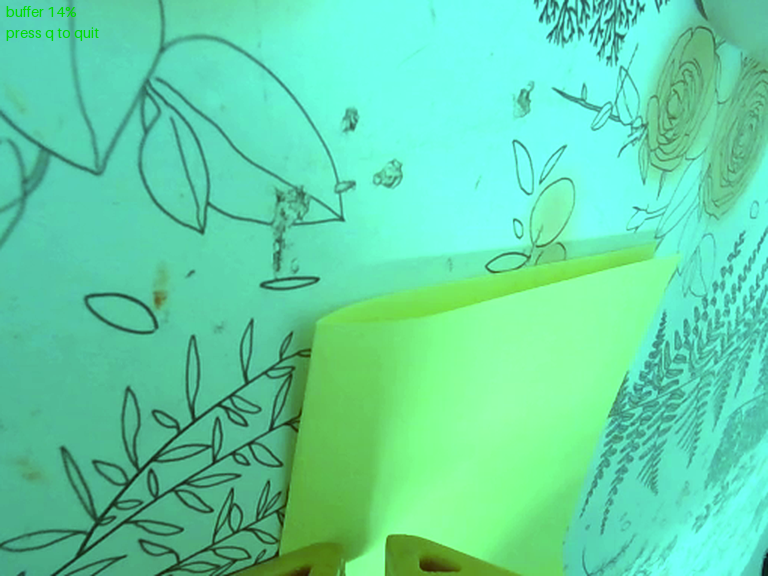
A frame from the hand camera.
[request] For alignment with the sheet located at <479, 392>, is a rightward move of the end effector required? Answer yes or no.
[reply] Yes
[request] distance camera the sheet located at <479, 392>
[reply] The sheet located at <479, 392> sits about 10.2cm away.
